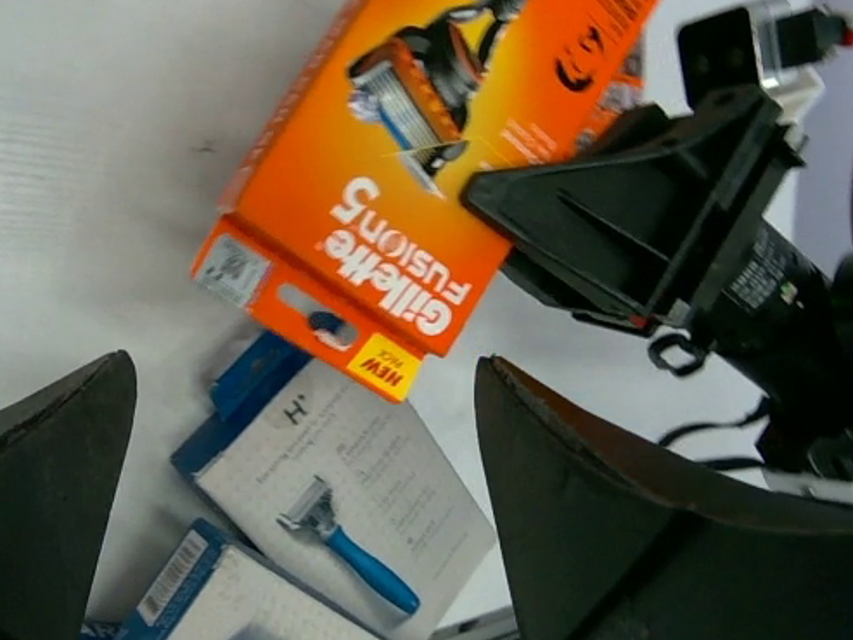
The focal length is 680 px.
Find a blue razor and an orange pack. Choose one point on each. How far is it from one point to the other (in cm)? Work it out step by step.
Blue razor: pixel (312, 514), depth: about 34.1 cm
Orange pack: pixel (469, 56), depth: about 23.4 cm
Gap in the image plane: about 20.2 cm
Depth gap = 34.1 - 23.4 = 10.7 cm
Distance = sqrt(gap in the image plane^2 + depth gap^2) = sqrt(20.2^2 + 10.7^2) = 22.9 cm
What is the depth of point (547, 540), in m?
0.101
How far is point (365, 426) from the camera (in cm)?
35.9
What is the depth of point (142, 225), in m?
0.320
